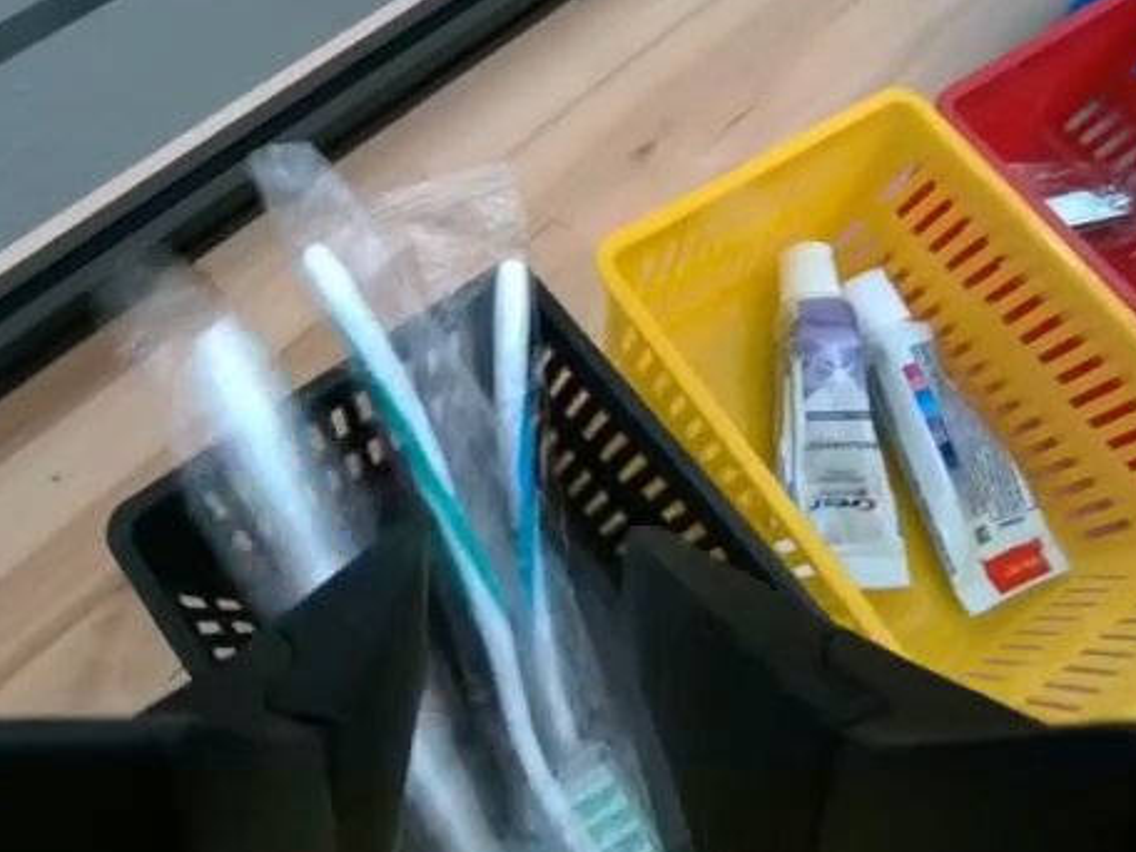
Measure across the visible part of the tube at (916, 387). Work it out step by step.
True span: about 10.0 cm
Opposite edges: (860, 275), (1018, 591)
Apparent span = sqrt((1018 - 860)^2 + (591 - 275)^2) = 353 px
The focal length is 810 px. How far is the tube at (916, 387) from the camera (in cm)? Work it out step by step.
Distance = focal length * true span / apparent span = 810 * 10.0 / 353 = 22.9 cm
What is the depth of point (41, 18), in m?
1.10
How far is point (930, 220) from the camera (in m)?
0.23
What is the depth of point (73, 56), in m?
1.08
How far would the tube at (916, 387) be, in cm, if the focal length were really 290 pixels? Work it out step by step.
Distance = focal length * true span / apparent span = 290 * 10.0 / 353 = 8.2 cm
